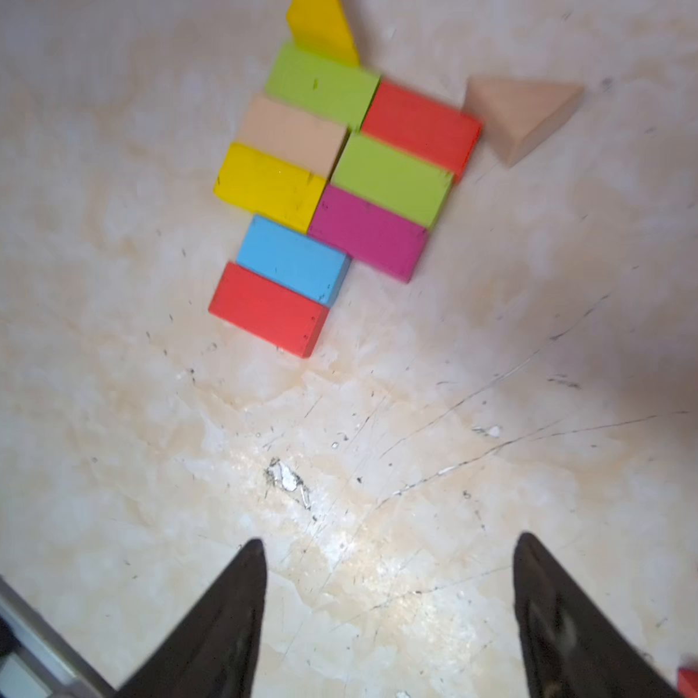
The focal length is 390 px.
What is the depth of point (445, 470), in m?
0.214
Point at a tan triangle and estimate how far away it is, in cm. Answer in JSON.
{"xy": [522, 116], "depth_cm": 18.9}
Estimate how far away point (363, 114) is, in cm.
21.3
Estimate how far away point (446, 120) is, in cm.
20.8
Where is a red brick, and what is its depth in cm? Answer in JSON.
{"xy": [267, 308], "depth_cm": 21.3}
